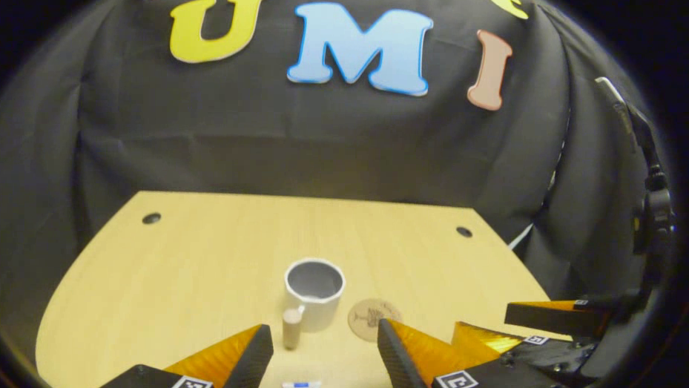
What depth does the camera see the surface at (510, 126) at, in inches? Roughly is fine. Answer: Around 21 inches
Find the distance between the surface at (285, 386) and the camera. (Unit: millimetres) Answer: Around 154 millimetres
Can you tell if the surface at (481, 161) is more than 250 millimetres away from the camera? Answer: Yes
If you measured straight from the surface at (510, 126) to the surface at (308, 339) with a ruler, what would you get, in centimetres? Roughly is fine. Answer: Around 74 centimetres
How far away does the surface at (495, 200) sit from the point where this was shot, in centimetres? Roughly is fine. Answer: Around 62 centimetres
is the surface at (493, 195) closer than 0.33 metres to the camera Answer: No
